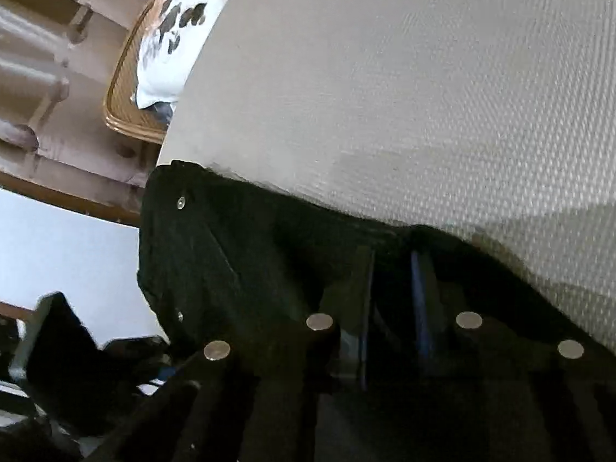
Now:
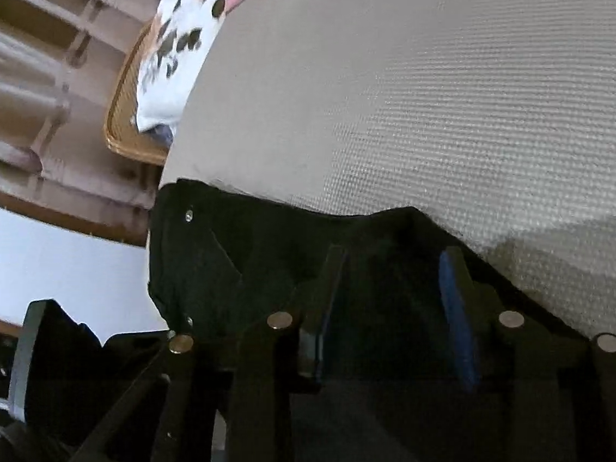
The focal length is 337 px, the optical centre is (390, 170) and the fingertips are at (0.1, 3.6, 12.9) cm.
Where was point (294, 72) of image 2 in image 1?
[303, 46]
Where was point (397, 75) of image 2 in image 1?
[410, 53]
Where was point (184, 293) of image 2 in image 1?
[176, 286]
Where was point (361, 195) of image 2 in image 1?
[363, 178]
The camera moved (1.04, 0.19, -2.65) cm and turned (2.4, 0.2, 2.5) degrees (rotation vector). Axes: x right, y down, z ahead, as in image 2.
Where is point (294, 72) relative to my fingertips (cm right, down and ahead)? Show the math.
In image 1: (303, 46)
Lens distortion: small
With the camera's turn undone = (303, 46) rotated by (-2.4, -0.2, -2.5) degrees = (298, 66)
Parallax in y = 66 − 72 = -6 px, too small to triangulate
Depth ≈ 28.4 cm
Right of the camera ≈ -8.6 cm
Down from the camera ≈ -8.8 cm
Offset = (right, down, depth) − fingertips = (-8.6, -8.8, 28.4) − (0.1, 3.6, 12.9) = (-8.7, -12.4, 15.5) cm
Between the fingers? no
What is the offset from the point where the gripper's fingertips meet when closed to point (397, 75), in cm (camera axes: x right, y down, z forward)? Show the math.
In image 1: (410, 53)
Lens distortion: small
With the camera's turn undone = (410, 53) rotated by (-2.4, -0.2, -2.5) degrees = (404, 68)
Parallax in x = 404 − 397 = 7 px, too small to triangulate
Depth ≈ 20.4 cm
Right of the camera ≈ 0.4 cm
Down from the camera ≈ -5.9 cm
Offset = (right, down, depth) − fingertips = (0.4, -5.9, 20.4) − (0.1, 3.6, 12.9) = (0.3, -9.5, 7.5) cm
Between the fingers? no
